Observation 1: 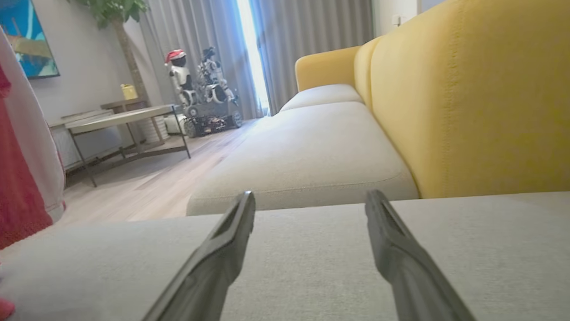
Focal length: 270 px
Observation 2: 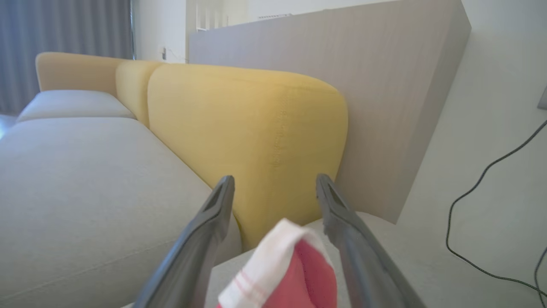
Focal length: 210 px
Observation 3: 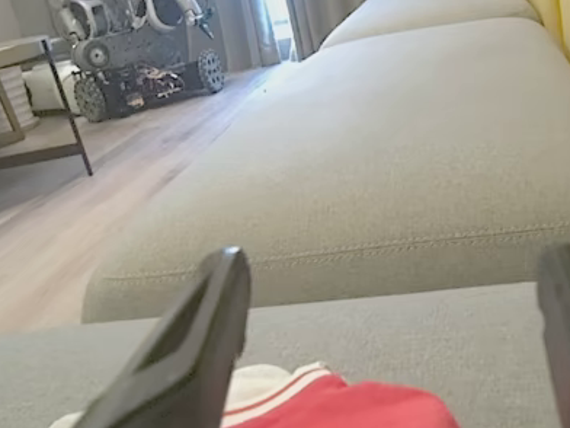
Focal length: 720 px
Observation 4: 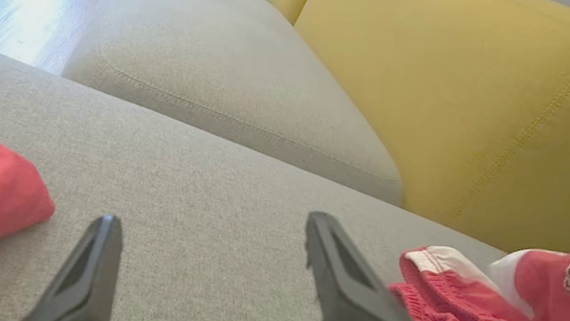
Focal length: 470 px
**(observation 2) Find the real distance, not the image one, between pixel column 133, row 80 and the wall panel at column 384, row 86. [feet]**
5.0 ft

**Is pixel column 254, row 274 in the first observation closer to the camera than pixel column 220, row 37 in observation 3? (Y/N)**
Y

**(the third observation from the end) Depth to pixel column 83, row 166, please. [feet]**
1.8 ft

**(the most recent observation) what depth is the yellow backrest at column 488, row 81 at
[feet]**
2.6 ft

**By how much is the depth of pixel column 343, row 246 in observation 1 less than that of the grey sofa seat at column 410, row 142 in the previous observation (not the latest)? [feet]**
1.5 ft

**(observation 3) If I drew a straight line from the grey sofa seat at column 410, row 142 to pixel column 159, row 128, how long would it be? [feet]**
7.7 ft

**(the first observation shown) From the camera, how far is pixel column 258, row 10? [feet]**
11.7 ft

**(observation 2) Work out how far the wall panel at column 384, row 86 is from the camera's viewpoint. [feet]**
1.8 ft

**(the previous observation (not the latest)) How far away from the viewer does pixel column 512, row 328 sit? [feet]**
1.2 ft

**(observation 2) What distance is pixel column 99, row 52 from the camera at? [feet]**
8.3 ft

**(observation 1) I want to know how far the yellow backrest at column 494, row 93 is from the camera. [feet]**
1.4 ft

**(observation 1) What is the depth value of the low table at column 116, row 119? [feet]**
6.7 ft

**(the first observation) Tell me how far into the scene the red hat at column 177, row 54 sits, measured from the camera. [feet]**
12.0 ft

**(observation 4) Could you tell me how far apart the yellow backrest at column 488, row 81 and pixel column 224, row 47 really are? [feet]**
1.4 ft

